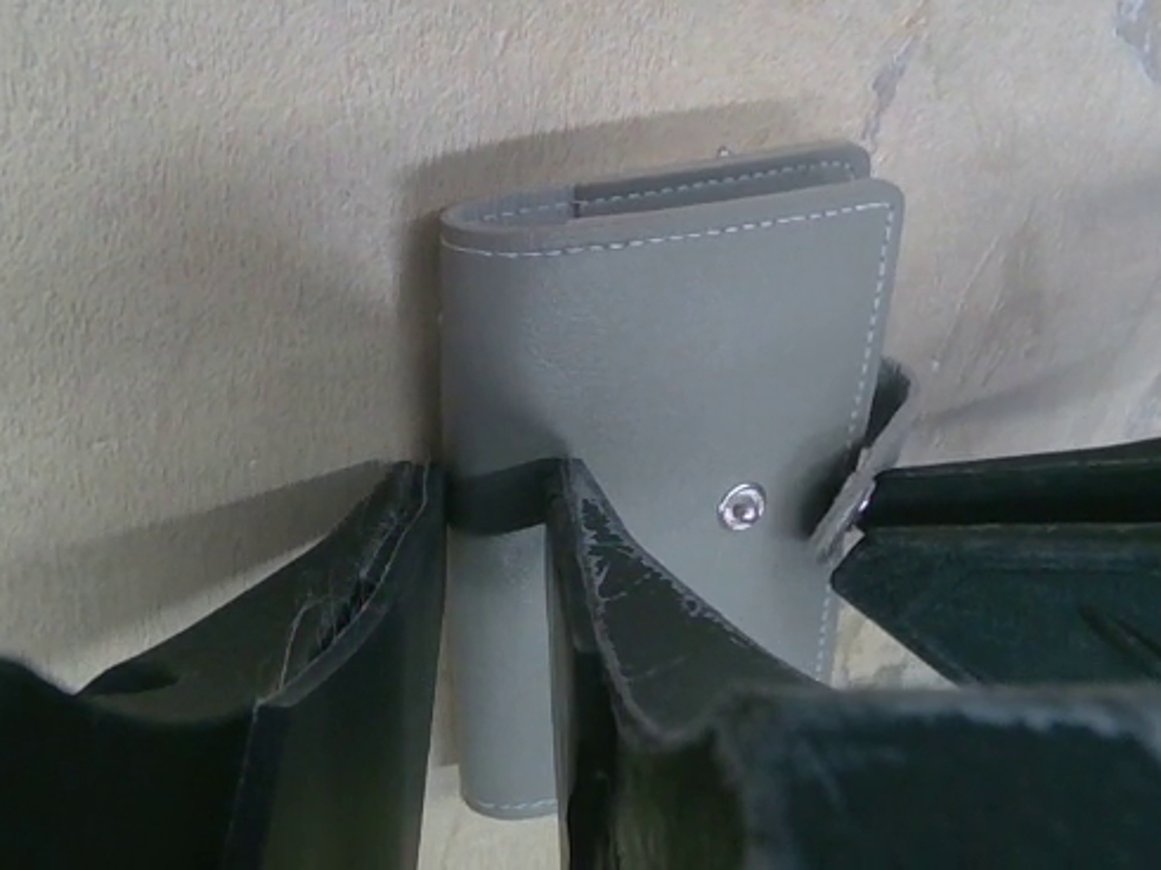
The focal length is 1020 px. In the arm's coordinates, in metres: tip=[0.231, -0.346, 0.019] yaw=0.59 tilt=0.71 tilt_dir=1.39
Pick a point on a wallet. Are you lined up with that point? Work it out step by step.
Wallet: pixel (660, 296)
Spot straight below the gripper: (494, 484)
Gap right in the picture ≈ 0.023 m
Gap up in the picture ≈ 0.027 m
Picture right, in the arm's axes = (cos(yaw), sin(yaw)) = (cos(0.59), sin(0.59)) = (0.831, 0.556)
Picture up, in the arm's axes = (-sin(yaw), cos(yaw)) = (-0.556, 0.831)
Move = gap right × picture right + gap up × picture up = 0.023 × (0.831, 0.556) + 0.027 × (-0.556, 0.831) = (0.004, 0.035) m
Goal = tip + move = (0.231, -0.346) + (0.004, 0.035) = (0.235, -0.311) m
Length of the move = √(0.004² + 0.035²) = 0.035 m
Lined up (within 0.02 m)? 0.035 ≥ 0.02, so no
